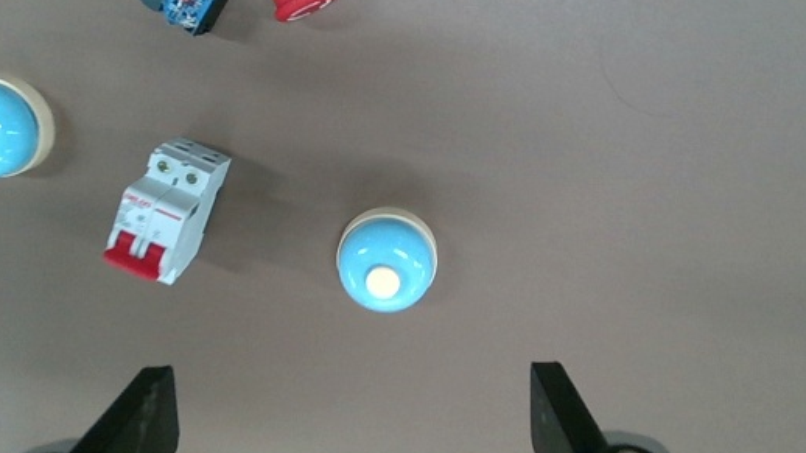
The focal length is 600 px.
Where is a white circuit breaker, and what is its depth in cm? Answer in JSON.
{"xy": [156, 238], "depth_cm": 32.6}
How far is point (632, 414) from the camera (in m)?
0.411
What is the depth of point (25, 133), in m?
0.359
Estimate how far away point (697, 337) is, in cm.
39.4
